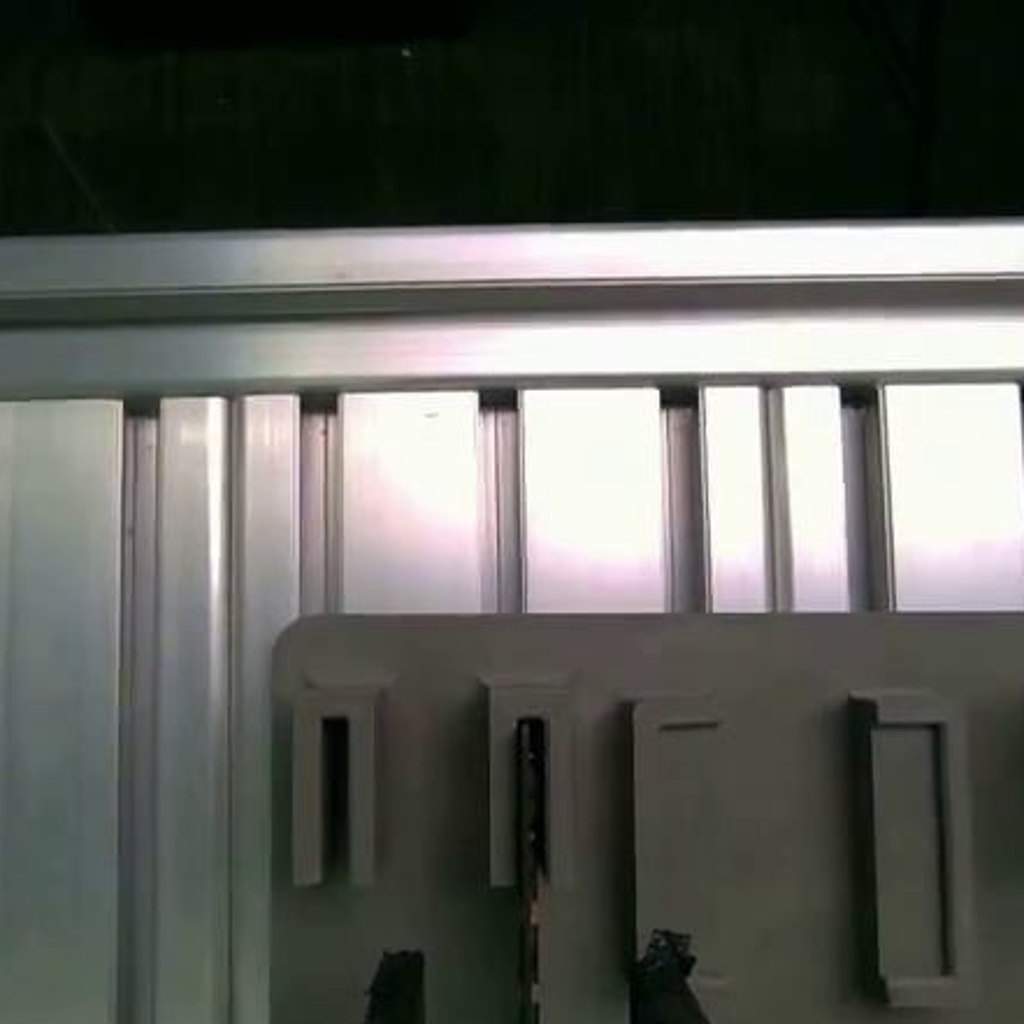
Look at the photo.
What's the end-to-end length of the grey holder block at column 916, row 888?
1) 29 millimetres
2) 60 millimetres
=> 2
